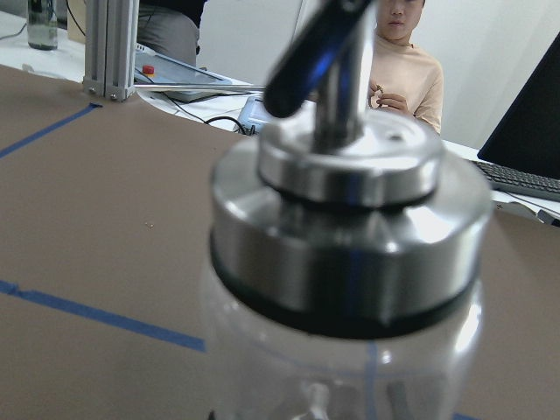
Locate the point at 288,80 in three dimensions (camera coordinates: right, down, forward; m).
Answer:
(0.003, -0.061, 0.193)

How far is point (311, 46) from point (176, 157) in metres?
0.35

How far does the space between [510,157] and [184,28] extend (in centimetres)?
118.3

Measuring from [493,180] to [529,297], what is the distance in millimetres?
635

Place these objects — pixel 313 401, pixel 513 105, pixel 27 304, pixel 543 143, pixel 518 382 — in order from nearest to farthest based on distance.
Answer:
pixel 313 401 → pixel 27 304 → pixel 518 382 → pixel 513 105 → pixel 543 143

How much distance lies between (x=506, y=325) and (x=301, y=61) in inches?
13.43

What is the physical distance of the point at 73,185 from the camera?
40.6 cm

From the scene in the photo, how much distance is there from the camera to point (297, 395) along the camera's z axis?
0.724 feet

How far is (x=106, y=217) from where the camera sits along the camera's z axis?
0.38 metres

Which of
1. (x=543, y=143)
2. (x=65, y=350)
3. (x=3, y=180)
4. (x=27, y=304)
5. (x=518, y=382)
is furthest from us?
(x=543, y=143)

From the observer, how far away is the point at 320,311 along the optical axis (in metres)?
0.26

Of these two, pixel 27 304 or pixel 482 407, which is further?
pixel 482 407

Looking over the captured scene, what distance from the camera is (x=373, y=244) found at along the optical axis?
0.26m

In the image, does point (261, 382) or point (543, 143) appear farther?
point (543, 143)

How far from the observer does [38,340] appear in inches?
10.04

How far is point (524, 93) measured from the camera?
64.4 centimetres

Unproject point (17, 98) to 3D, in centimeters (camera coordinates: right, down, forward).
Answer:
(-35.2, -14.7, 53.9)

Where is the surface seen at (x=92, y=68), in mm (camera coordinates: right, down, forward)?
(-270, -200, 577)

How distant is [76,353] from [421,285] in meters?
0.23

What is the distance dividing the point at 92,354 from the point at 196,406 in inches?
2.93

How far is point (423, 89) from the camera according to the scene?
59.90 inches

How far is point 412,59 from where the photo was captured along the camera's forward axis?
151.6 centimetres
